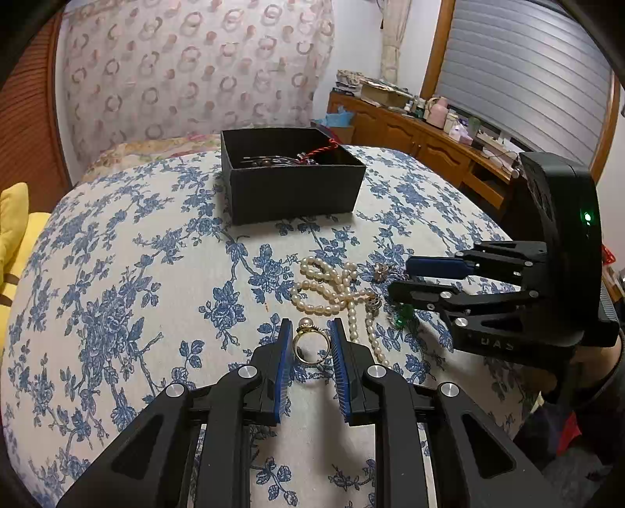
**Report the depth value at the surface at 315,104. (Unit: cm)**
191.3

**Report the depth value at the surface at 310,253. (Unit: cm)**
20.1

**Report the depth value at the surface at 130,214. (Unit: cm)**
20.1

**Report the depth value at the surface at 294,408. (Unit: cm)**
11.6

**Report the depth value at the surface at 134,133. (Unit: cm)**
131.5

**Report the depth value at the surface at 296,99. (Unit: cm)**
177.1

